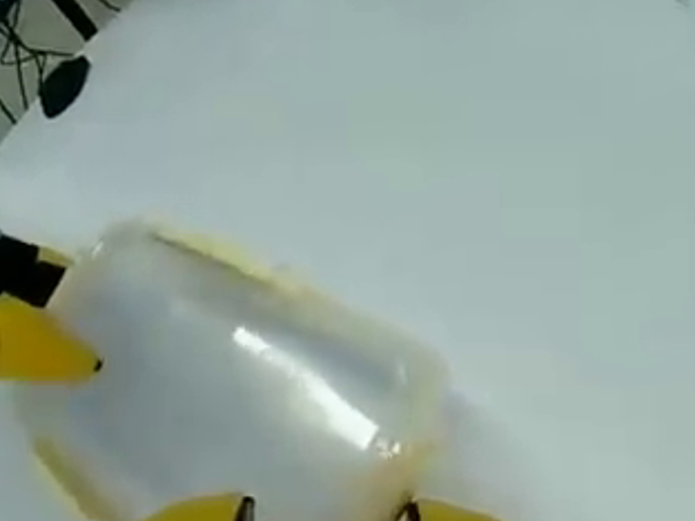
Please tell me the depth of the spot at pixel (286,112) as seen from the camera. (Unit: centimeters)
32.2 cm
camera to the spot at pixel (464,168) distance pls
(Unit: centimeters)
25.3 cm
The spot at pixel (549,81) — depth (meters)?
0.269 m
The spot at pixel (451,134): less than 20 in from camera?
yes
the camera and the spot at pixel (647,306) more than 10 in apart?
no
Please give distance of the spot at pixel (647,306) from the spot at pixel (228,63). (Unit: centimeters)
37.1 cm
